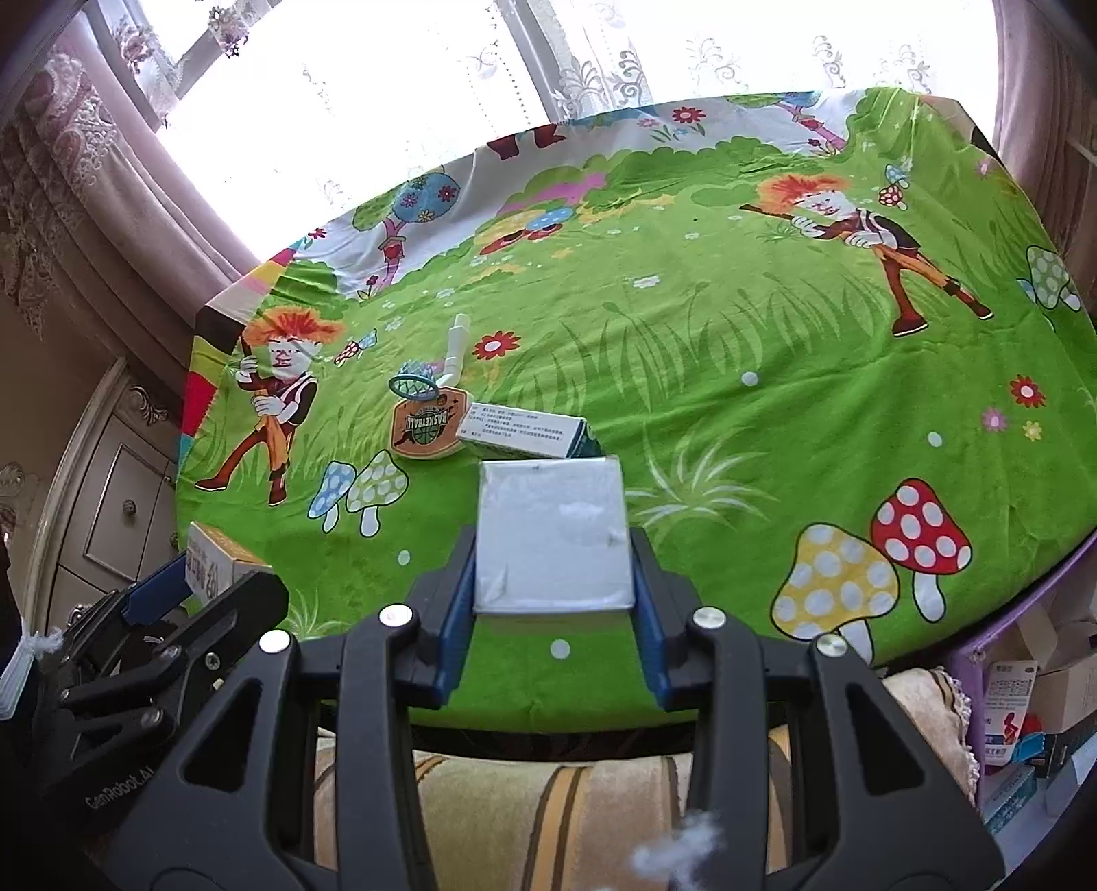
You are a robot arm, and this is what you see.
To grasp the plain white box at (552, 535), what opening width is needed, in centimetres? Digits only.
4.0

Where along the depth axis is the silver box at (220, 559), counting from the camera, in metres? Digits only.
0.106

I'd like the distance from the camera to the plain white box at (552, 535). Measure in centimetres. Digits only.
10.5

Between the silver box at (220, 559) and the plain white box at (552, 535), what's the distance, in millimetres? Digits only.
117

